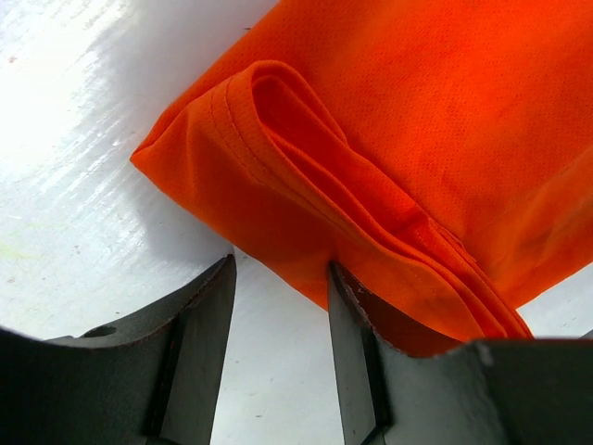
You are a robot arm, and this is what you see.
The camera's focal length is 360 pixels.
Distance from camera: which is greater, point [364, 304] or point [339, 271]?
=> point [339, 271]
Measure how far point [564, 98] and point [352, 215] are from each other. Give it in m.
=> 0.091
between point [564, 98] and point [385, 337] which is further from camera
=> point [564, 98]
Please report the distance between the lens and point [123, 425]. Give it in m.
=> 0.061
